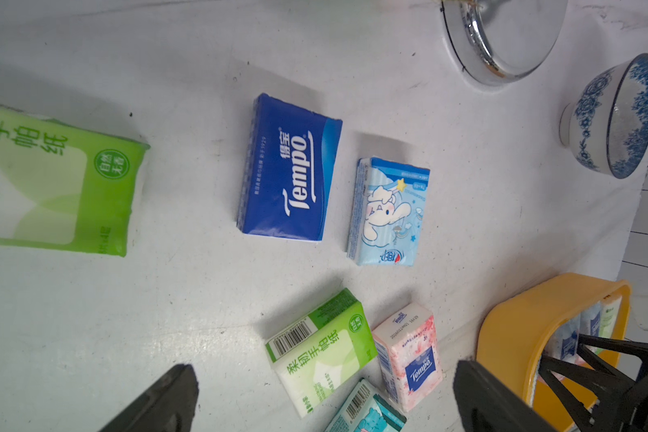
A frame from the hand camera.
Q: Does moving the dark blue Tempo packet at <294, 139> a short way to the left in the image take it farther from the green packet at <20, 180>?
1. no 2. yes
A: 1.
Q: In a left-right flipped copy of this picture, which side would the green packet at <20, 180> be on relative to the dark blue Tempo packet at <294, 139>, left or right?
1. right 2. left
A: 1.
